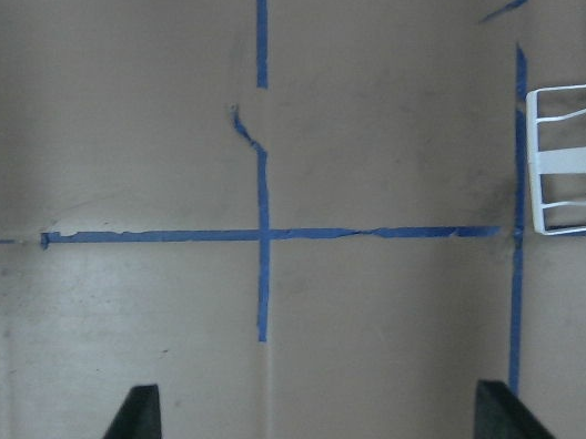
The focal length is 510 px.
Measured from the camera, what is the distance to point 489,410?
0.451 ft

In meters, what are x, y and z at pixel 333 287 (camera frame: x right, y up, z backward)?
(0.038, -0.064, -0.484)

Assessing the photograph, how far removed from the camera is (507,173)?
0.48m

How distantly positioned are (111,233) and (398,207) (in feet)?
0.88

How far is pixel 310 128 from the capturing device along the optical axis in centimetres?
47.0

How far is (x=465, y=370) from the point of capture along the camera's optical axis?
1.625 feet

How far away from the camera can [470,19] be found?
46.4 cm

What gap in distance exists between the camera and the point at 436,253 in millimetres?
484

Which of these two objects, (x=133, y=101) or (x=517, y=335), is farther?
(x=517, y=335)

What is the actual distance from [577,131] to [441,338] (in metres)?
0.23

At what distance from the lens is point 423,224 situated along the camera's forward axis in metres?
0.48

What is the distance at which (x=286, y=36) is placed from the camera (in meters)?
0.46

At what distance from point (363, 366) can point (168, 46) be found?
349 mm

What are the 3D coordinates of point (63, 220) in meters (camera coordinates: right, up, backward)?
(-0.213, -0.001, -0.471)

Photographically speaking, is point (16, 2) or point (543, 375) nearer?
point (16, 2)

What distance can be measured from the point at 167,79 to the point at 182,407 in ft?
1.01

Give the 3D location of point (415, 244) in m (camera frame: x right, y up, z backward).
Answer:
(0.114, -0.023, -0.483)

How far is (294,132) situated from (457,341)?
0.25m

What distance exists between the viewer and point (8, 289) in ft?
1.56

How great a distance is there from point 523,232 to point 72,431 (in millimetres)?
466
